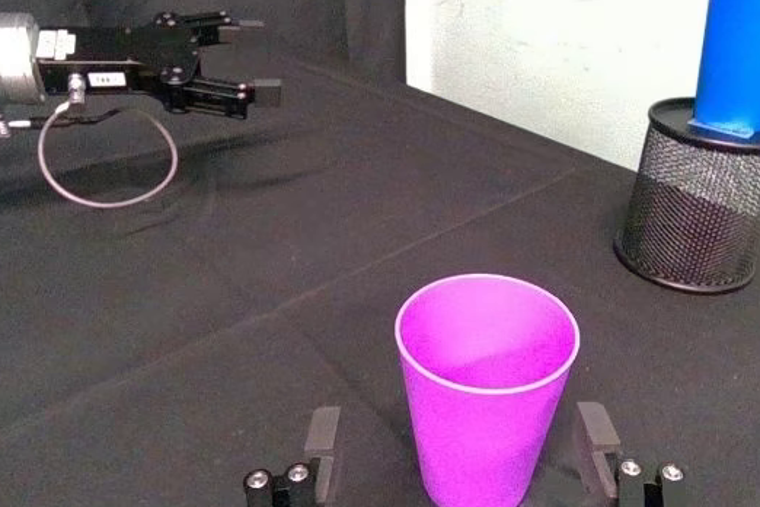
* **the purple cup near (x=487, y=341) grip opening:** 0.054 metres
